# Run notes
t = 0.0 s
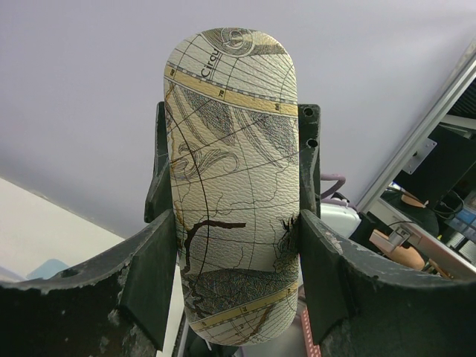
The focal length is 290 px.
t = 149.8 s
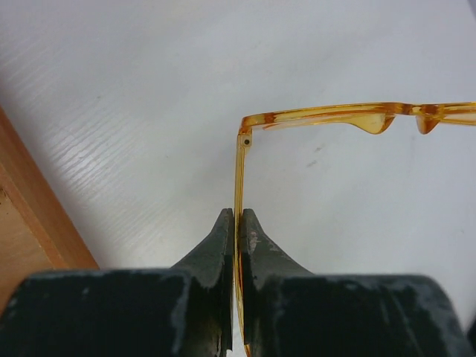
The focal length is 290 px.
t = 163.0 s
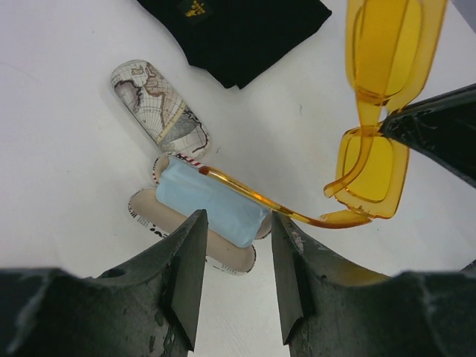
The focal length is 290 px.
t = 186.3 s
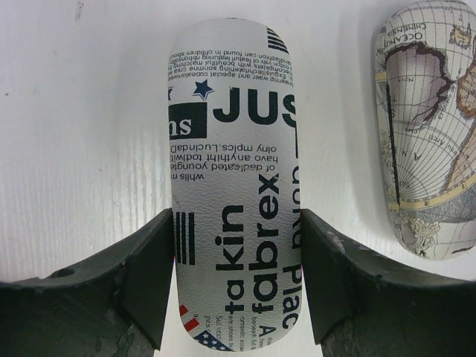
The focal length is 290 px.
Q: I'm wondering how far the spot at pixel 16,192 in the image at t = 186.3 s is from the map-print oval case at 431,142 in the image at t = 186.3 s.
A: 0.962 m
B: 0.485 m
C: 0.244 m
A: C: 0.244 m
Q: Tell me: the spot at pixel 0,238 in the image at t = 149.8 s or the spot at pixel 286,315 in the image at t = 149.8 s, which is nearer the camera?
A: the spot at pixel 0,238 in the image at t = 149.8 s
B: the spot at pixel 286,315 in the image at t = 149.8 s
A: B: the spot at pixel 286,315 in the image at t = 149.8 s
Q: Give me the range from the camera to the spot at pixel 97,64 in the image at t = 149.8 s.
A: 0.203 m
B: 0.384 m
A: A: 0.203 m
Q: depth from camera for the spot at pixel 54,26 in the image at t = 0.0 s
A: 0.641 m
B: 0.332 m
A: A: 0.641 m
